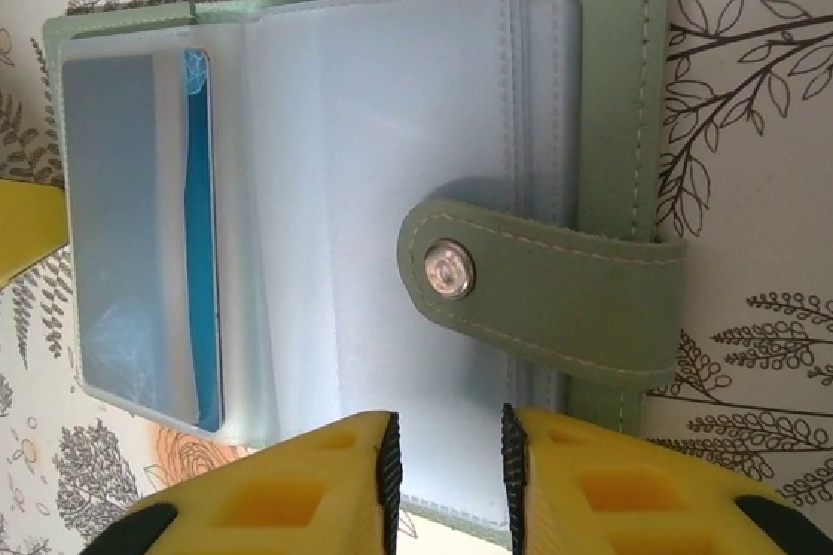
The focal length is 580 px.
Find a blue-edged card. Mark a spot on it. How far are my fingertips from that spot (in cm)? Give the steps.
Where the fingertips would meet: pixel (452, 435), depth: about 9.3 cm
Blue-edged card: pixel (200, 261), depth: about 12.8 cm
Forward = object depth - fingertip depth = 12.8 - 9.3 = 3.5 cm
Right of the fingertips: about -5.5 cm
Down from the fingertips: about -2.5 cm
Straight-line distance = sqrt(forward^2 + right^2 + down^2) = sqrt(3.5^2 + (-5.5)^2 + (-2.5)^2) = 7.0 cm
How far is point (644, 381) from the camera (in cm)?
8.5
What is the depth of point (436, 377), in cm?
10.4
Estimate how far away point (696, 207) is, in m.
0.09
